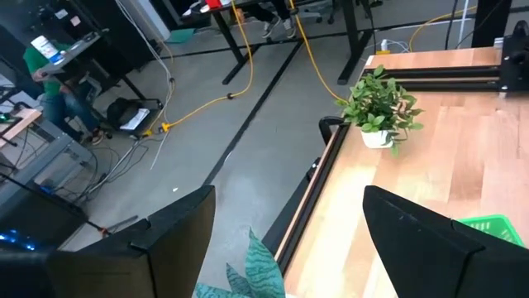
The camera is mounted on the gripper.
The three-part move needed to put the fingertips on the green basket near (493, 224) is thirty-two centimetres to the right, eighteen centimetres down and twenty-four centimetres forward.
